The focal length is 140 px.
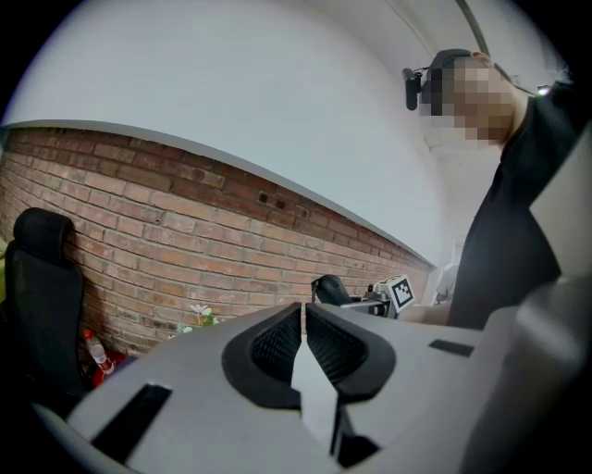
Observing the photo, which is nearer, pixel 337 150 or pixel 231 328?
pixel 231 328

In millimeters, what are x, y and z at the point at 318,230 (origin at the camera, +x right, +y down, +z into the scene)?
(104, -32, 663)

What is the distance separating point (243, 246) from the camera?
1.675ft

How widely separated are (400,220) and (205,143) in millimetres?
1052

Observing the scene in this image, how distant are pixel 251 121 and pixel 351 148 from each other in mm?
422

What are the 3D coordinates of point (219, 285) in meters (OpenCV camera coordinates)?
(-0.295, 0.187, 0.478)

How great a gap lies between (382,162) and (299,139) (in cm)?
52.4

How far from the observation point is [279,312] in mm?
92

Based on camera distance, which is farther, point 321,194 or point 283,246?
point 283,246

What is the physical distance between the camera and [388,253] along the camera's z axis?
3.356ft

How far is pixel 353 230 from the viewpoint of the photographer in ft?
2.560

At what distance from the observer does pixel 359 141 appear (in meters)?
0.545

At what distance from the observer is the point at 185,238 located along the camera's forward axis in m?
0.409

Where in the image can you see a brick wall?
(140, 213)

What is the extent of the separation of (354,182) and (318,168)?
0.192 metres

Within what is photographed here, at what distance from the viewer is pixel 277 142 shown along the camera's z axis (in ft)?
1.243

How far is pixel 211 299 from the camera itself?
1.525ft

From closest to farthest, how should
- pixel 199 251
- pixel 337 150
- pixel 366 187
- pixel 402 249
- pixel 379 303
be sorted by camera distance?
pixel 379 303 < pixel 199 251 < pixel 337 150 < pixel 366 187 < pixel 402 249
